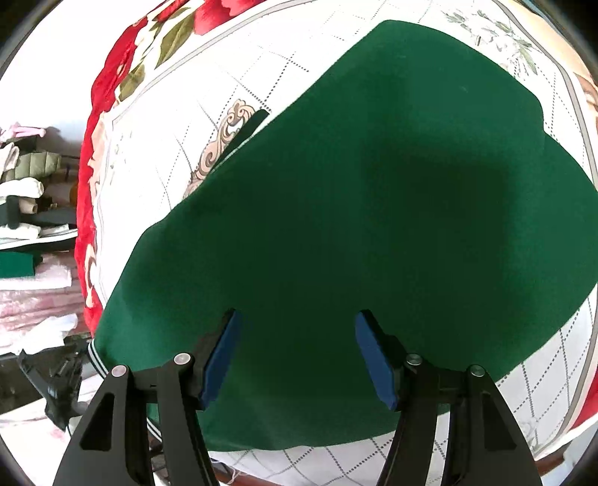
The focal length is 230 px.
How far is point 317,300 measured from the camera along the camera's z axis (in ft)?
0.497

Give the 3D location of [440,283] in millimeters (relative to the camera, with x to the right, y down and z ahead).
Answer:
(91, 19, 125)

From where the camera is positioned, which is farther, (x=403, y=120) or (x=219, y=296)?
(x=219, y=296)

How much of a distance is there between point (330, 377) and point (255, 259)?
10.4 centimetres

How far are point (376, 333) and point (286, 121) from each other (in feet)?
0.458

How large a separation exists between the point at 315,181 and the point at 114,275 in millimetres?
421

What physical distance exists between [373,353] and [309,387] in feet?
0.315

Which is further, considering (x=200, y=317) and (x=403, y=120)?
(x=200, y=317)

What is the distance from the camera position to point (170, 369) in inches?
2.54

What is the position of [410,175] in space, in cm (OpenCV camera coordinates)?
(7.0, -4.9, 12.4)

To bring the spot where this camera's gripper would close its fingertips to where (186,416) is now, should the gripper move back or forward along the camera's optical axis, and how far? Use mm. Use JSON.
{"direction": "back", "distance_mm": 85}

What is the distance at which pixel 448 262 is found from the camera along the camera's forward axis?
4.83 inches

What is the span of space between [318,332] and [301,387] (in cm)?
5.1

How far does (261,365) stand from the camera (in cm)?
16.2

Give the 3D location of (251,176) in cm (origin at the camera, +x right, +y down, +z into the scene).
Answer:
(-3.2, -5.4, 15.1)

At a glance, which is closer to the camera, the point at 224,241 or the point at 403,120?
the point at 403,120

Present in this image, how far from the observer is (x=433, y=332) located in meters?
0.127

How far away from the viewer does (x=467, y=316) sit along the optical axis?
11.9 centimetres

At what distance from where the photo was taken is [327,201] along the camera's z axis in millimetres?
143

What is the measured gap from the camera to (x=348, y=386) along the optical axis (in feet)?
0.488

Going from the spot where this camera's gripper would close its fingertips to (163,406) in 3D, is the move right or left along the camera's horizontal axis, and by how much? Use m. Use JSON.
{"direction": "left", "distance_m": 0.039}

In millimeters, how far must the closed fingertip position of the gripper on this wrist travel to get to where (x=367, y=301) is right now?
46

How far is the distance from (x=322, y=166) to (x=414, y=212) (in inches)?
2.57

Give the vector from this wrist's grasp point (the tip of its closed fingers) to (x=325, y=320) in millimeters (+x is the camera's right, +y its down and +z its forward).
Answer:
(18, 9, 22)

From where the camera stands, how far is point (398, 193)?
128 millimetres
